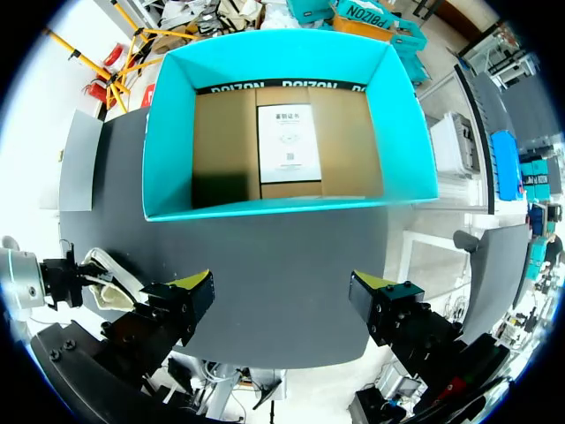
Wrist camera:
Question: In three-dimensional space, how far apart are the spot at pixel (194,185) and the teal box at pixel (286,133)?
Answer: 209 mm

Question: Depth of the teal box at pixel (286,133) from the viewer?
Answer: 346 mm

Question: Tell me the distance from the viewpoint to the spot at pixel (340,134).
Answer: 345 mm

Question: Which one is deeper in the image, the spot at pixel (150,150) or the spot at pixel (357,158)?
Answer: The spot at pixel (357,158)

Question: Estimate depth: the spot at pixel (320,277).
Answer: 353 mm

